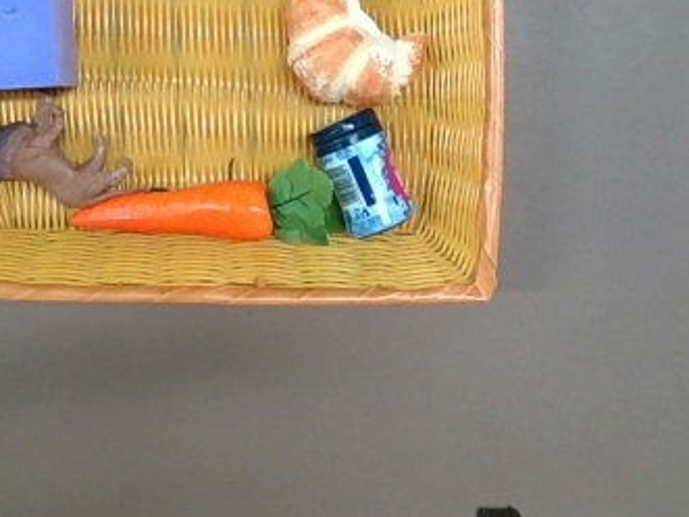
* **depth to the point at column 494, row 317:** 594 millimeters
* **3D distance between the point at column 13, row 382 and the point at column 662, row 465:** 488 millimeters
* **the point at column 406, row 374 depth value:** 599 millimeters
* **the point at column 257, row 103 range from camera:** 555 millimeters
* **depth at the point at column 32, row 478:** 596 millimeters
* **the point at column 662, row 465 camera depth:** 623 millimeters
